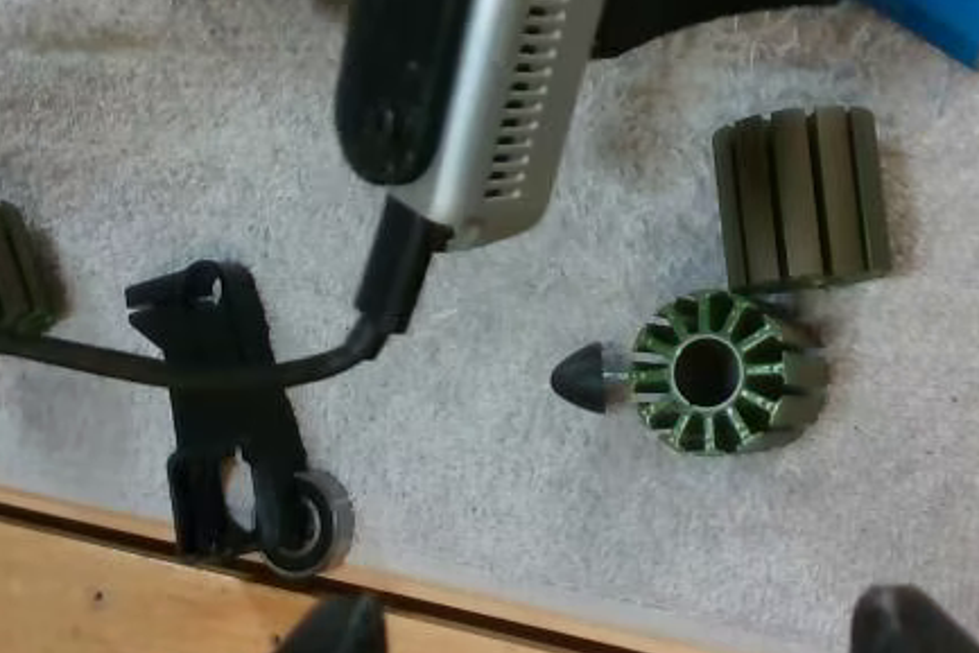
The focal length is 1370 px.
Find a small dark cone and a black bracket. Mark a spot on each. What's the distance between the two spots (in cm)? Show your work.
Small dark cone: pixel (577, 378), depth ≈ 37.1 cm
Black bracket: pixel (200, 310), depth ≈ 42.7 cm
Gap across the image ≈ 11.7 cm
Depth gap = 42.7 - 37.1 = 5.6 cm
Straight-line distance = sqrt(gap across the image^2 + depth gap^2) = sqrt(11.7^2 + 5.6^2) = 13.0 cm
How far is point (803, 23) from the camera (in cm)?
36.4
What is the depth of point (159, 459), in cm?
44.4
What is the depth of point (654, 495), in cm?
37.3
